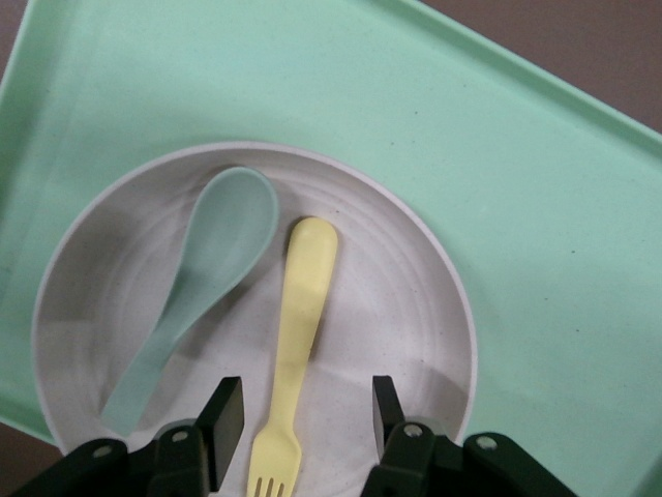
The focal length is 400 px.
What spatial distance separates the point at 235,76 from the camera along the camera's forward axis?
0.590 ft

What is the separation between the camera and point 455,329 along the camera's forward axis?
18.2 centimetres

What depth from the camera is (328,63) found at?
0.585 ft

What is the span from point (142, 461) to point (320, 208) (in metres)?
0.119

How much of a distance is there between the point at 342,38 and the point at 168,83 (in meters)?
0.082

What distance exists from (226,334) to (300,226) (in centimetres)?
6.7

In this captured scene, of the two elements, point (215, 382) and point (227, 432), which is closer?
point (227, 432)

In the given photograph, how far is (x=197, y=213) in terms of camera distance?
0.174 metres

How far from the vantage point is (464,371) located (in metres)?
0.180

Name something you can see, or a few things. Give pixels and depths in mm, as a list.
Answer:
- small yellow plastic fork (296, 343): 189 mm
- pale round plate (415, 311): 195 mm

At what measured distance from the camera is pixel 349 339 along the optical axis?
7.77 inches

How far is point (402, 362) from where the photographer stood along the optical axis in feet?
0.654

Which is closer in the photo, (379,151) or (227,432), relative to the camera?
(227,432)

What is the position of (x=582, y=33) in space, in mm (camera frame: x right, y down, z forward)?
(112, -98, 179)

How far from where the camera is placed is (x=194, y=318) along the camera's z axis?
0.181 metres

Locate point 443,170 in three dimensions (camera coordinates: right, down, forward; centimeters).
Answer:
(5.1, -3.7, 18.6)

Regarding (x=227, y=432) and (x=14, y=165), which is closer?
(x=227, y=432)

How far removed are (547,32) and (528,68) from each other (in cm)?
2.6
